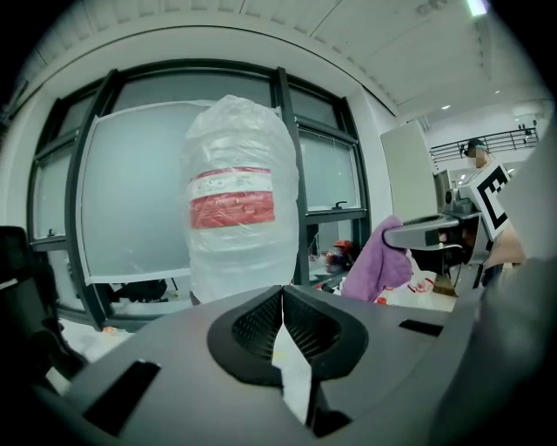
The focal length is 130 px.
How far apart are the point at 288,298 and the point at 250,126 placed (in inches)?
10.15

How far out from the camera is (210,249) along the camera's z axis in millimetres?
203

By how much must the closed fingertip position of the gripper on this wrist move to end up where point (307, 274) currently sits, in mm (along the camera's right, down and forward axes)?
(201, 341, 826)

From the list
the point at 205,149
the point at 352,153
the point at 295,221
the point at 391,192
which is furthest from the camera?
the point at 352,153

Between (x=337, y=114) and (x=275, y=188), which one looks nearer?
(x=275, y=188)

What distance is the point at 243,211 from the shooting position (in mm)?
209

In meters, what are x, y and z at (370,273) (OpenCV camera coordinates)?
(0.136, 0.076, 0.167)

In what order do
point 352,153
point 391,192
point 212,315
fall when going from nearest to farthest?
point 212,315 < point 391,192 < point 352,153

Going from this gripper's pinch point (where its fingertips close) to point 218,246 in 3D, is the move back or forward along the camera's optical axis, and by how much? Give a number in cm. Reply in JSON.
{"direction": "forward", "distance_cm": 9.3}

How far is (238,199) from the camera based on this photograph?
0.21 metres

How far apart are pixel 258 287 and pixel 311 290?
0.520 feet

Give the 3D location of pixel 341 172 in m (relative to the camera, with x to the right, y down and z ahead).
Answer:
(0.625, -0.511, 1.210)

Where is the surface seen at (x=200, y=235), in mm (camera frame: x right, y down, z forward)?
(-136, 23, 206)

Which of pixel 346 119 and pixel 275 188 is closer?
pixel 275 188

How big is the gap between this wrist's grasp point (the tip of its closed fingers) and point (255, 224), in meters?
0.13

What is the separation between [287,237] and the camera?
266 mm

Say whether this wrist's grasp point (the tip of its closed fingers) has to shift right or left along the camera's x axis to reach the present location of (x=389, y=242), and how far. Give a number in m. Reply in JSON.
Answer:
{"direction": "right", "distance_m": 0.144}

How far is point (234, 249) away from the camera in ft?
0.68

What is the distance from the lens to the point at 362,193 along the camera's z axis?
125.0cm

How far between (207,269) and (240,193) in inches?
5.67

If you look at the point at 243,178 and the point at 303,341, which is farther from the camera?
the point at 243,178

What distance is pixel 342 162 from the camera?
1222 millimetres

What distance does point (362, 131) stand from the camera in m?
1.16

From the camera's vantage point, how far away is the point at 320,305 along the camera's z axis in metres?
0.07

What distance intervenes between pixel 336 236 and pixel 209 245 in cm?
162.9

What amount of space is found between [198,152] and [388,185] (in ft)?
4.78

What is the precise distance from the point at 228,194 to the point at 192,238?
0.347 feet
